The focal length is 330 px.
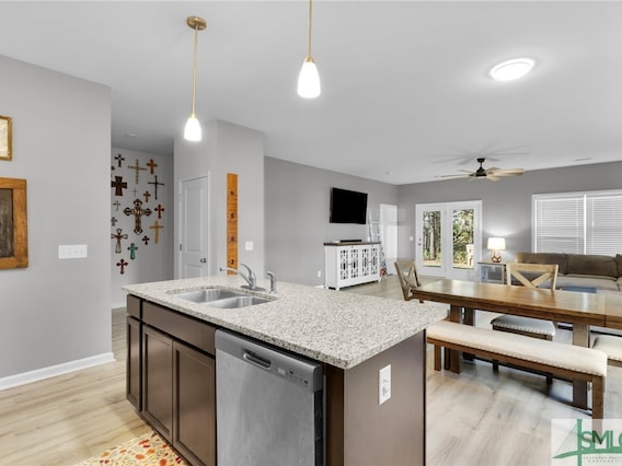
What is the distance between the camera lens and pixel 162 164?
560cm

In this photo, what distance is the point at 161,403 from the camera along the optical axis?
1.86 m

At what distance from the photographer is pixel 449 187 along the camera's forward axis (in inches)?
328

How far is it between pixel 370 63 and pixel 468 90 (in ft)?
3.64

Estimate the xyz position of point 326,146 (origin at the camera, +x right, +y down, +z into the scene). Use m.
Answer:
(0.25, -1.36, 5.12)

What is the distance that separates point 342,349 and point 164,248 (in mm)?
5266

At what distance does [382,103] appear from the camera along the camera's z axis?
341cm

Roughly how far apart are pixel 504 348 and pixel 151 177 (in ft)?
17.6

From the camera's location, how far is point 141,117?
12.6 ft

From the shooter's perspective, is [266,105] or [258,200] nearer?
[266,105]

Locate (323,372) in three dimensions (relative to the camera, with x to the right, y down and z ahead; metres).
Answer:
(0.04, 0.46, 1.08)

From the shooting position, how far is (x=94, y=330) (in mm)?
3030

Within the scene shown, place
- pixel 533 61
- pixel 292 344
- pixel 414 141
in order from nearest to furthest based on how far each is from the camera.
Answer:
pixel 292 344, pixel 533 61, pixel 414 141

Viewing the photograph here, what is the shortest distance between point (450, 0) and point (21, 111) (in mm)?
3234

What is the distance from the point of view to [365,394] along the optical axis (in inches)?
44.5

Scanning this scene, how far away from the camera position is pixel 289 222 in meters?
6.24

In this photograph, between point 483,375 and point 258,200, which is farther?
point 258,200

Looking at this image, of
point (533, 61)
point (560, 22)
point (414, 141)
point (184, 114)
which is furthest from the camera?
point (414, 141)

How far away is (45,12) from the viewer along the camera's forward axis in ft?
6.72

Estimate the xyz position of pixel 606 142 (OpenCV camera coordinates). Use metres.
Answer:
(4.36, -1.34, 4.83)

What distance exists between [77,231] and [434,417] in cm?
324

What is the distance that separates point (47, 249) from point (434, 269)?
318 inches

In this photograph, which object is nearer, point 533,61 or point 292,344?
point 292,344
